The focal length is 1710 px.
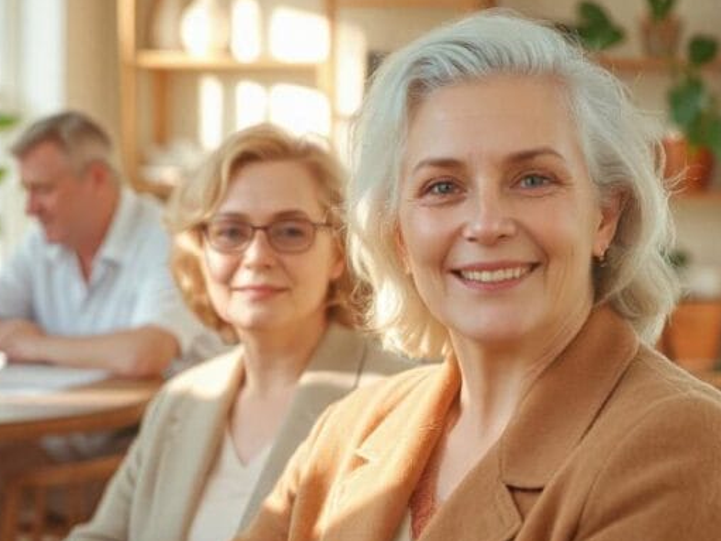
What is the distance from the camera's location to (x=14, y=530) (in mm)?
3353

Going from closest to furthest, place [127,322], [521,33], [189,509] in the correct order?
[521,33]
[189,509]
[127,322]

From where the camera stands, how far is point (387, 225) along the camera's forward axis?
167 cm

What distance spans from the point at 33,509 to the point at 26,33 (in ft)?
8.02

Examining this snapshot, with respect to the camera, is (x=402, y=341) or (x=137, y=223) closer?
(x=402, y=341)

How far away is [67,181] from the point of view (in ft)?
13.7

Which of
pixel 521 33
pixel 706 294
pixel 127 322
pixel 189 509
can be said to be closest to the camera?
pixel 521 33

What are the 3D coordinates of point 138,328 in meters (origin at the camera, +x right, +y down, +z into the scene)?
(-0.50, 0.13, 3.87)

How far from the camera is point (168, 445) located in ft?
7.93

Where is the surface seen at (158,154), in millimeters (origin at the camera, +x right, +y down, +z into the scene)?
(-719, -413, 6071)

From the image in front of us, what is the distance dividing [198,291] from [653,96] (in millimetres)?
3552

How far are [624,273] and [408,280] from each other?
0.24m

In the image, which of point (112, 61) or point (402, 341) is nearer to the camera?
point (402, 341)

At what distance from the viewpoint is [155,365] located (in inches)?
150

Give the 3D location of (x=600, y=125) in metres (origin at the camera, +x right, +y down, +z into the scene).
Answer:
(0.22, -0.13, 1.56)

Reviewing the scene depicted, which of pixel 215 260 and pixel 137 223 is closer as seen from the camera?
pixel 215 260

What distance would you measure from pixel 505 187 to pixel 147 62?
4561 mm

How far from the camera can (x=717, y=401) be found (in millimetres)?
1425

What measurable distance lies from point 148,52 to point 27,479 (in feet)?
9.79

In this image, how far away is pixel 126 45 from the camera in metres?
5.95

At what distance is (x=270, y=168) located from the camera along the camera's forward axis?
8.22ft

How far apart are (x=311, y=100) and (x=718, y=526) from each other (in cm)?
486

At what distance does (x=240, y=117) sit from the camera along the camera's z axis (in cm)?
619
